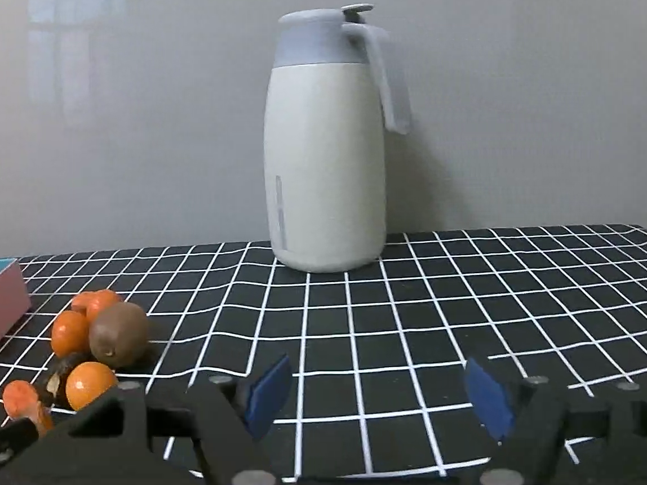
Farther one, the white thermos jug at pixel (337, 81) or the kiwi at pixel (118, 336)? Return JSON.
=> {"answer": "white thermos jug"}
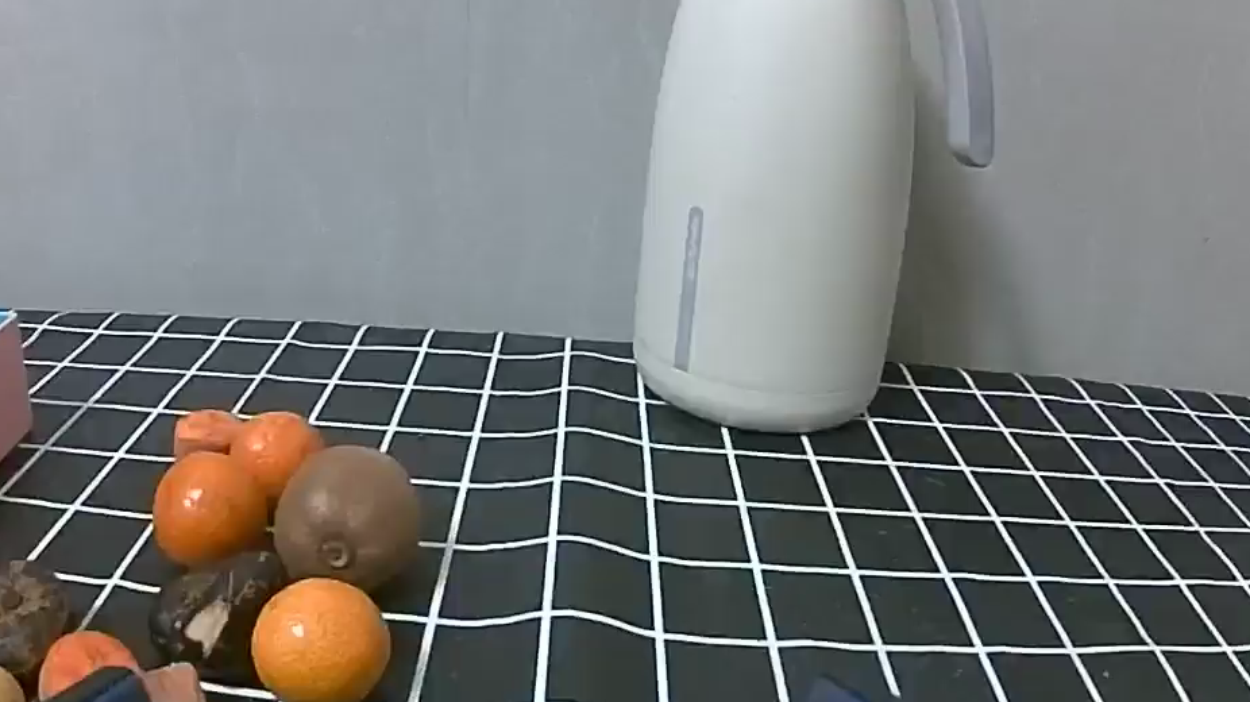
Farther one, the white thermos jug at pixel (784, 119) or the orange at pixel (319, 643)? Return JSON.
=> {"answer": "white thermos jug"}
